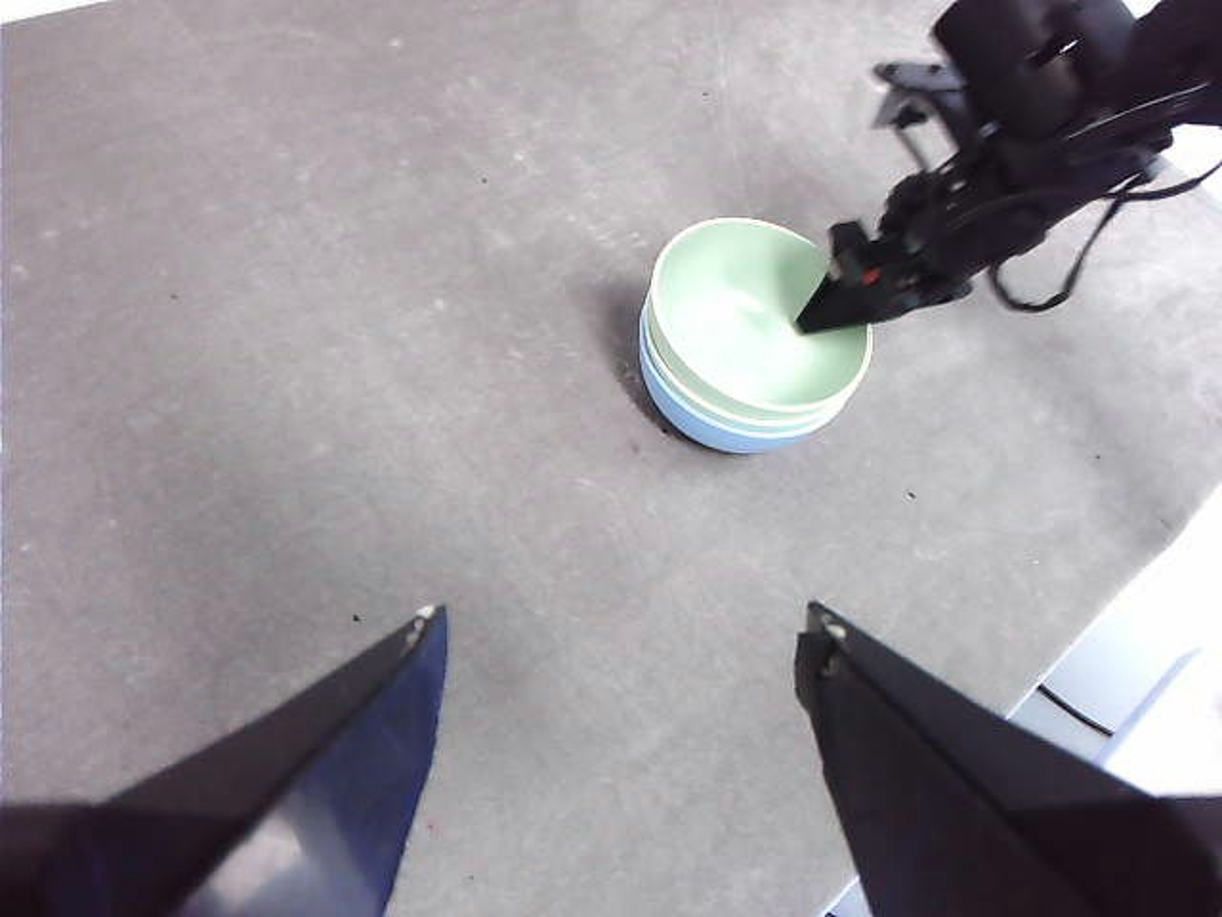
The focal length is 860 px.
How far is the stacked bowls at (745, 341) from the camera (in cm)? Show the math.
Actual span ≈ 15.2 cm
Edge pixels: (678, 235), (804, 434)
Span in pixels = √((804 - 678)² + (434 - 235)²) = 236 px
Distance = focal length × actual span / span in pixels = 860 × 15.2 / 236 = 55.4 cm
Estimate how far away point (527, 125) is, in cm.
69.1
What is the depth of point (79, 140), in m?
0.59
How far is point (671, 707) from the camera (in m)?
0.46
